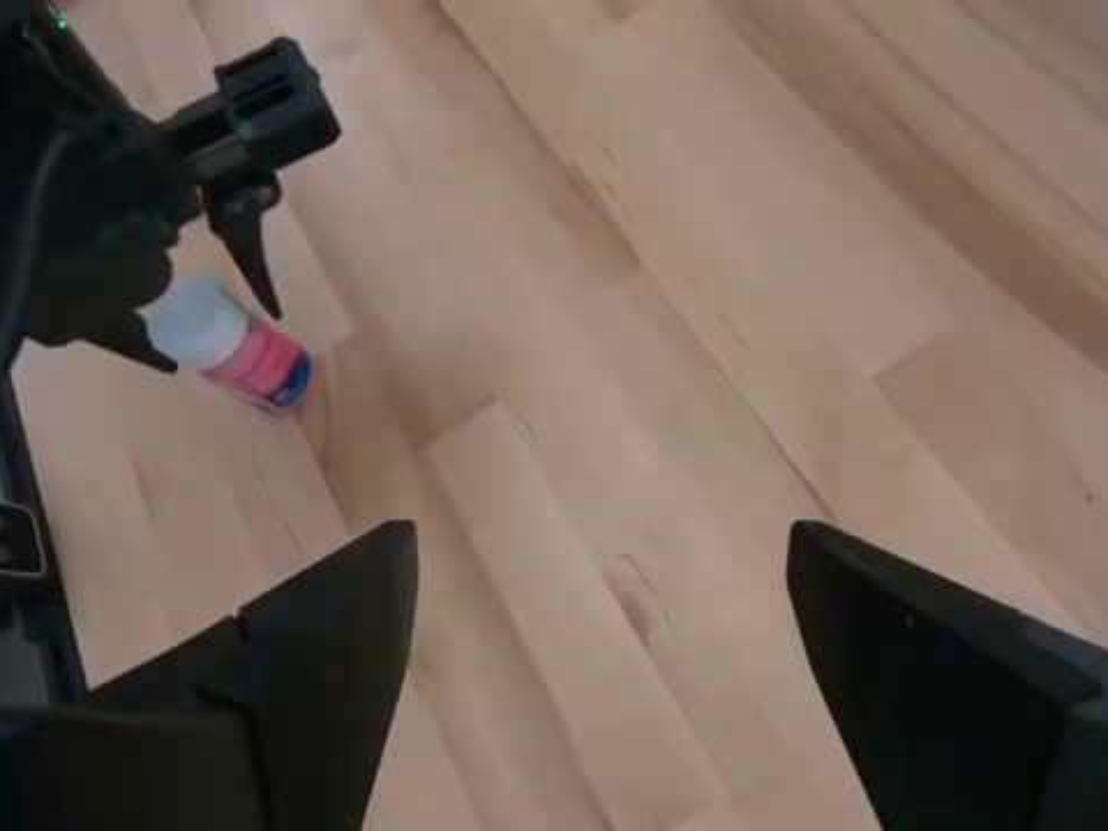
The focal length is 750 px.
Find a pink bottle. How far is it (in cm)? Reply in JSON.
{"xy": [220, 342], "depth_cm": 32.0}
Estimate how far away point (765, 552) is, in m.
0.31
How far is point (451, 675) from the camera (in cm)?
32.0
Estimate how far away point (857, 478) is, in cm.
30.6
